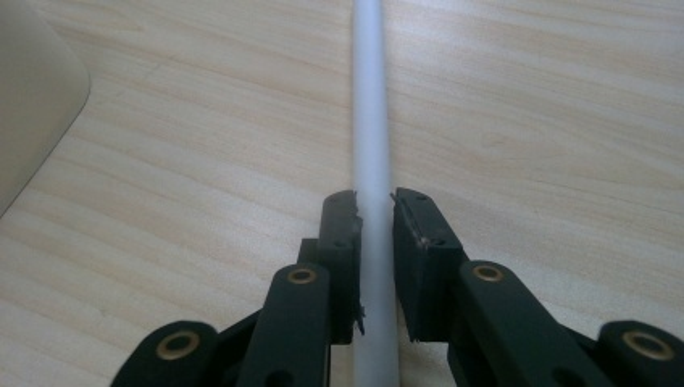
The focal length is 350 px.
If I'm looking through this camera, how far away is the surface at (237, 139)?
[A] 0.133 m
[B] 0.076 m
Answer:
A
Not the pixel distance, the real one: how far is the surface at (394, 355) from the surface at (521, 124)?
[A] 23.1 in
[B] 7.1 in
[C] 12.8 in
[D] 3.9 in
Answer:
D
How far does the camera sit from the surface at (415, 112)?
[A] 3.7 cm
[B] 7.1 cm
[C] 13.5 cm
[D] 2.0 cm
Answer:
C
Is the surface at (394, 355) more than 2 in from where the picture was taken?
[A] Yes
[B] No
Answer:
A
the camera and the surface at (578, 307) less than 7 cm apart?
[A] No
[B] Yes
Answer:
A
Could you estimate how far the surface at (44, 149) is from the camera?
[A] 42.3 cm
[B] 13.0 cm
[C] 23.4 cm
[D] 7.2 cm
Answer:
B
